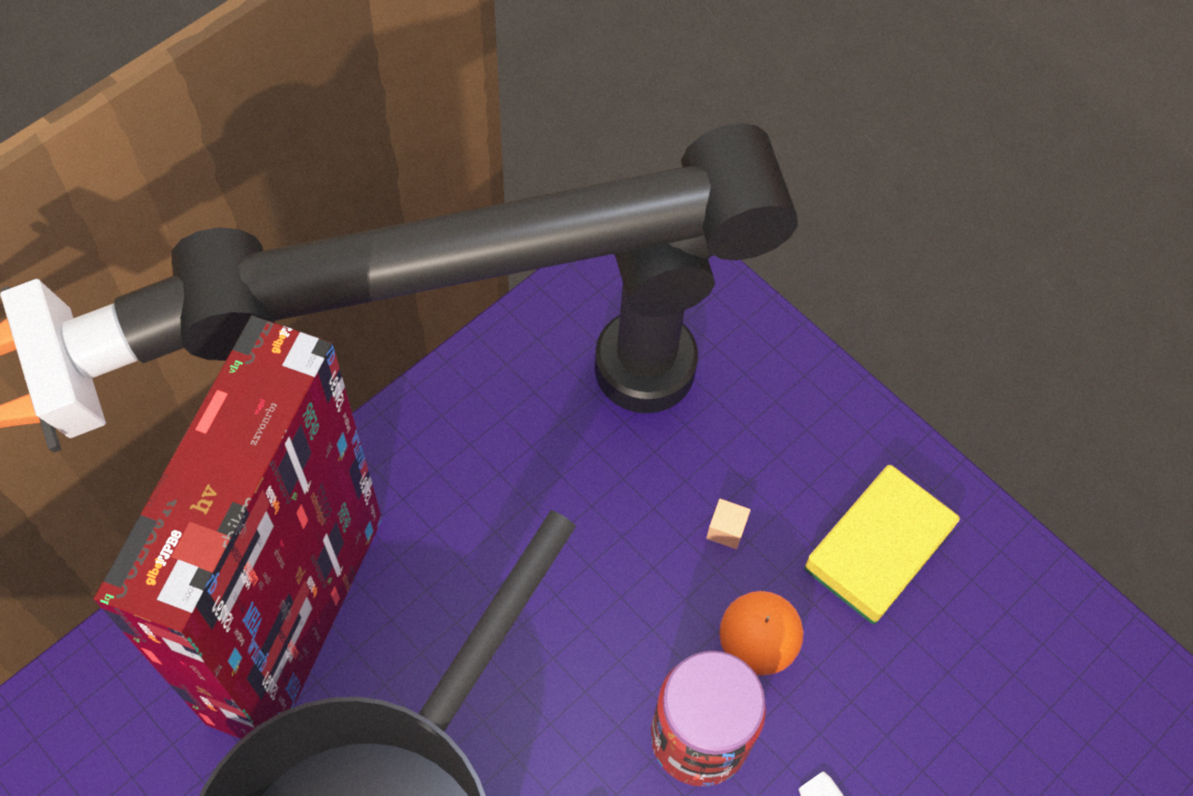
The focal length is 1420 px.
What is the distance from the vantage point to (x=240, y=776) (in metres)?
0.979

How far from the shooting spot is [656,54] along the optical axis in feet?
7.435

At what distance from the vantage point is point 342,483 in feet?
3.284

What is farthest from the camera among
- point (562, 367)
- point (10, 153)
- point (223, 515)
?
point (562, 367)

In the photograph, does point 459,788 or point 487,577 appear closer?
point 459,788

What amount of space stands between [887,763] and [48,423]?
65.7 centimetres

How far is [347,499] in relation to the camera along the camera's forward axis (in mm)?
1025

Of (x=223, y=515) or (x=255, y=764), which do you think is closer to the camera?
(x=223, y=515)

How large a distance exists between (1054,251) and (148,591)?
1649 millimetres

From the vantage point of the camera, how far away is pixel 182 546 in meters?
0.816

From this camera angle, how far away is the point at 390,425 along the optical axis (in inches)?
46.46

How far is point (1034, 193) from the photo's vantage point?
7.104 feet

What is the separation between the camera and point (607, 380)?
1.170m

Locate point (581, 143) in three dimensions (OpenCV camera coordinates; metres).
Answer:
(-0.024, -0.393, 2.183)

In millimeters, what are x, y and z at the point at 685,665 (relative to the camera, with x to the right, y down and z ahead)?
(62, 186, 982)

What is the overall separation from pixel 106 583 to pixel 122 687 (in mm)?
304

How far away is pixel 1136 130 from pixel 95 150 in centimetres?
169.4
